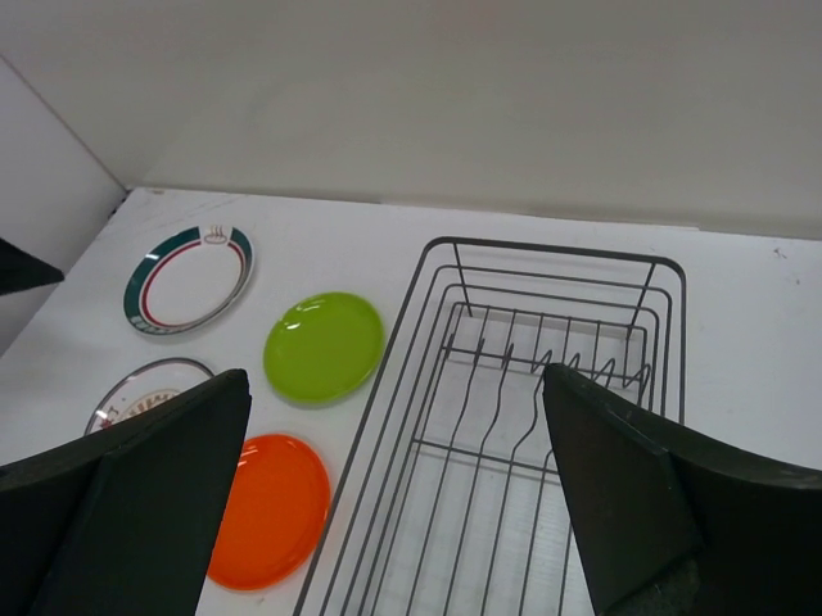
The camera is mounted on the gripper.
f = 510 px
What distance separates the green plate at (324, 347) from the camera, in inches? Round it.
~24 in
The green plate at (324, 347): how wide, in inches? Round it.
~6 in
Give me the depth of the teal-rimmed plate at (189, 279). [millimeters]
~742 mm
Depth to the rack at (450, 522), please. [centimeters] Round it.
~48 cm
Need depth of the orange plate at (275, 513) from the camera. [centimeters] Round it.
~51 cm
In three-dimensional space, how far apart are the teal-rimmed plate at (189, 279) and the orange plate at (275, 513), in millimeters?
~389 mm
